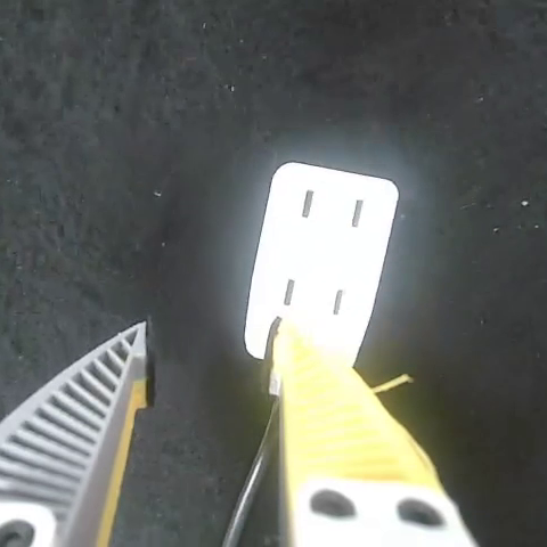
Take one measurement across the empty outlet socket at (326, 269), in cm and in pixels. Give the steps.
Real size ≈ 3.4 cm
Edges: (256, 255), (379, 281)
Size in pixels = √((379 − 256)² + (281 − 255)²) = 126 px
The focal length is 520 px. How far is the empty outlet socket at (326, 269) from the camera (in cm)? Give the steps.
Depth = focal length × real size ÷ size in pixels = 520 × 3.4 ÷ 126 = 14.0 cm
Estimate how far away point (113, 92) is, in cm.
14.4
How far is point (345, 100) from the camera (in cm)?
14.4
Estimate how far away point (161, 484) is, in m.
0.145
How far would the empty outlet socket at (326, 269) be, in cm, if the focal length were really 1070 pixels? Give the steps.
Depth = focal length × real size ÷ size in pixels = 1070 × 3.4 ÷ 126 = 28.9 cm
